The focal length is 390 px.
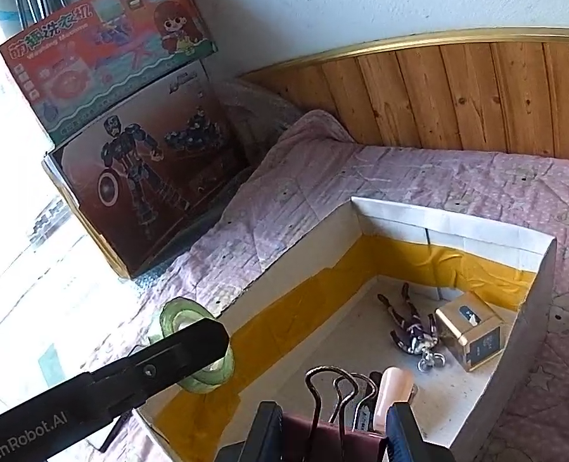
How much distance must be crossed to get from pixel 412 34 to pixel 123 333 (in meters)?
0.74

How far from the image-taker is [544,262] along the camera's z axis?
243 mm

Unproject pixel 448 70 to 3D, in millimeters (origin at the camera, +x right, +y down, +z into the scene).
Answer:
(277, -302, 616)

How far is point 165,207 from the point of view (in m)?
0.87

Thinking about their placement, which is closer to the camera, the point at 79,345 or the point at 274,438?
the point at 274,438

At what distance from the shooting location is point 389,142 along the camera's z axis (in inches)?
31.76

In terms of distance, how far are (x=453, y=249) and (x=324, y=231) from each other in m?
0.13

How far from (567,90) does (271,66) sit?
64.7 centimetres

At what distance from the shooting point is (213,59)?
0.98m

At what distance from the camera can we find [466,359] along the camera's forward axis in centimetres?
30.6

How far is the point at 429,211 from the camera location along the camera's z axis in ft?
1.13

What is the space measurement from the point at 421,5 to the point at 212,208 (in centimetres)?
61.9

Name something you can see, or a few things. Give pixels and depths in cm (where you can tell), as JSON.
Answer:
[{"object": "pink tube", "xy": [393, 389], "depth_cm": 29.3}, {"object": "maroon binder clip", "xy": [329, 449], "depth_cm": 9.8}, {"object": "tape roll", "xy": [184, 319]}, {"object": "gold carton", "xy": [472, 329], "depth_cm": 30.3}]

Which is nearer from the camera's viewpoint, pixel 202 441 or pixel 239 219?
pixel 202 441

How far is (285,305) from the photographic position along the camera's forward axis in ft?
1.25

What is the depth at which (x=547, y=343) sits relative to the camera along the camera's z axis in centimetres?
30.1

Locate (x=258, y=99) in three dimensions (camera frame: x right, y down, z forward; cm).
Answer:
(-6.8, -32.6, 92.5)
